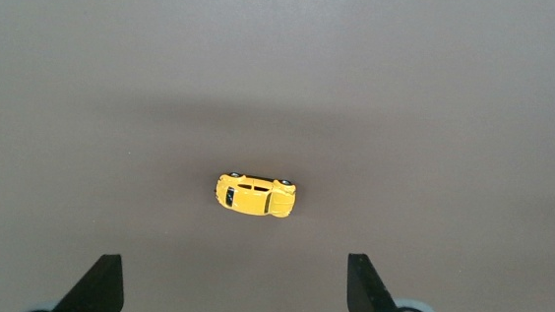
Input: How far would my fingertips travel in a straight line to get to the car? No need to be exact. Not visible? Then just say "skip".
Output: 33 cm
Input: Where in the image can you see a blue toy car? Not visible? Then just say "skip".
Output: skip
